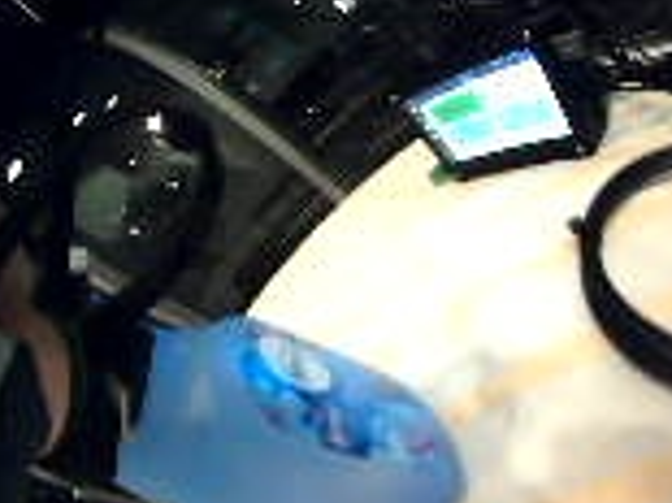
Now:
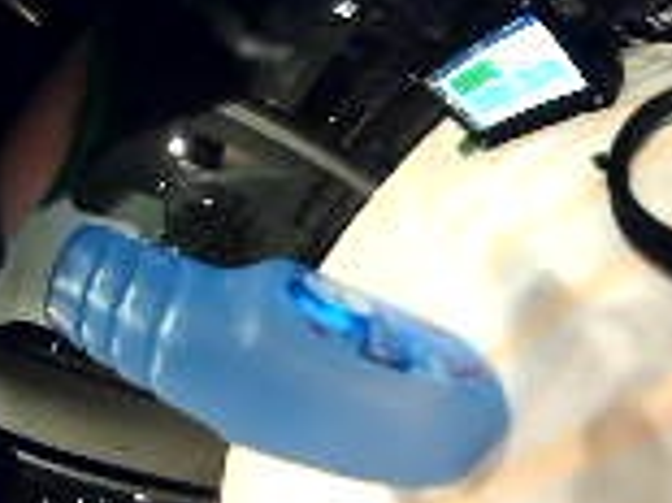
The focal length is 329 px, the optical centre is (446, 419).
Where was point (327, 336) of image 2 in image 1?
[284, 424]
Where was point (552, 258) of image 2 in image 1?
[516, 321]
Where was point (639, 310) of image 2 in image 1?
[599, 392]
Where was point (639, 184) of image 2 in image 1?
[610, 256]
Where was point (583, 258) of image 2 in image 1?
[547, 326]
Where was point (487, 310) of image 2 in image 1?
[447, 369]
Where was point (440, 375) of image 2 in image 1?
[398, 453]
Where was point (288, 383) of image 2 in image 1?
[244, 473]
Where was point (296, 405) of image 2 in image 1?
[253, 493]
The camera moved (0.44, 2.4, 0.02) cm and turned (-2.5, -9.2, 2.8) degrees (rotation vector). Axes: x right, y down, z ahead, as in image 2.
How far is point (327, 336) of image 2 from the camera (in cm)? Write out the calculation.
In image 1: (284, 424)
Lens distortion: too large to triangulate
Estimated depth ≈ 9.3 cm
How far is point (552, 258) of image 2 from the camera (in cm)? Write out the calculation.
In image 1: (516, 321)
Lens distortion: too large to triangulate
Estimated depth ≈ 15.7 cm
